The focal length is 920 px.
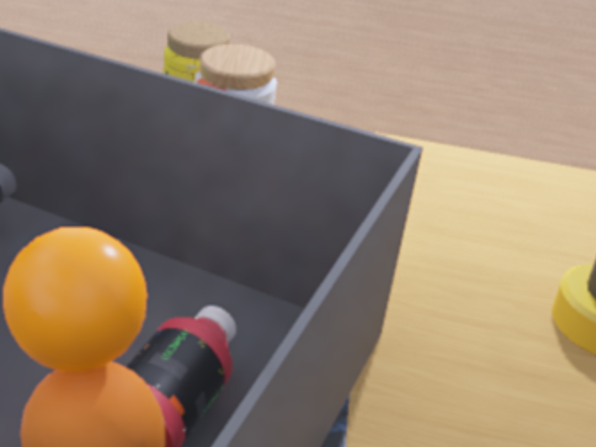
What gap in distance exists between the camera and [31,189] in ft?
2.657

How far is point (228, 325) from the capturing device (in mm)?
664

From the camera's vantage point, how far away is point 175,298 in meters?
0.741

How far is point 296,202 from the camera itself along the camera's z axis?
27.76 inches

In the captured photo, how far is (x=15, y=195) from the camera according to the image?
0.821 m

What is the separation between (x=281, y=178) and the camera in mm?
699

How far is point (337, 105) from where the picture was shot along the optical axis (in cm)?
261.1

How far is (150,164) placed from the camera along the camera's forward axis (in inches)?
29.20
